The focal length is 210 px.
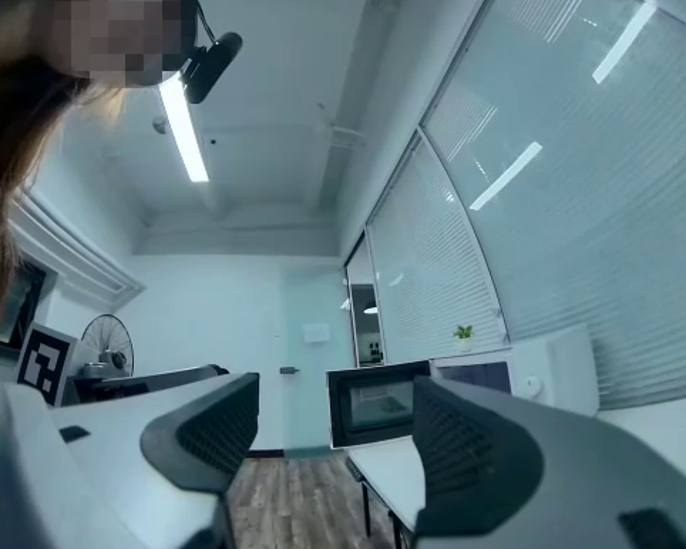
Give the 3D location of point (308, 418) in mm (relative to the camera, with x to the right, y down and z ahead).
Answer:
(-368, 1612, 2107)

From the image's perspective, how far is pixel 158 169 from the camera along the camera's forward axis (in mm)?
2016

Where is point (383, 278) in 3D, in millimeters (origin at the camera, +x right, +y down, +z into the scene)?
(335, 30, 1754)

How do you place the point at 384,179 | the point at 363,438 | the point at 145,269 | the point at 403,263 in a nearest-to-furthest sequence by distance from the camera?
the point at 363,438
the point at 403,263
the point at 384,179
the point at 145,269

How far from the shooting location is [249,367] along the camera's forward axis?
2201mm

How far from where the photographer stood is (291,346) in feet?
7.834

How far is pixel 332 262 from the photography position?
2.928 meters

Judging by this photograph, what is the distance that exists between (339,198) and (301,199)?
0.611m

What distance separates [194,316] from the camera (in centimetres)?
227.1

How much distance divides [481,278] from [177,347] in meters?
2.985

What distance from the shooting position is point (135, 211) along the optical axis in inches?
90.33

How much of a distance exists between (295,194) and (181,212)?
72.86 inches

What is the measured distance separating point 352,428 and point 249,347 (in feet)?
6.834

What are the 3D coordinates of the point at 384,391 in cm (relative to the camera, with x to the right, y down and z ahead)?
(13.7, 37.3, 63.1)

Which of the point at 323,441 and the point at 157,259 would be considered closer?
the point at 323,441

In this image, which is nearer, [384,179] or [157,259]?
[384,179]

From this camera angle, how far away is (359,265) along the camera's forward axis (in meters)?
2.849

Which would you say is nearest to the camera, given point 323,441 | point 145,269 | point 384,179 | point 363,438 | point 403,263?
point 363,438

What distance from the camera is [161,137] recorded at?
5.446 feet

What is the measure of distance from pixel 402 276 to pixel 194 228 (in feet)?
9.776

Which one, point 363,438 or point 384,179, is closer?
point 363,438

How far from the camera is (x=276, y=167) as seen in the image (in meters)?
2.495

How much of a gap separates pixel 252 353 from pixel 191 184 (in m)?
2.392
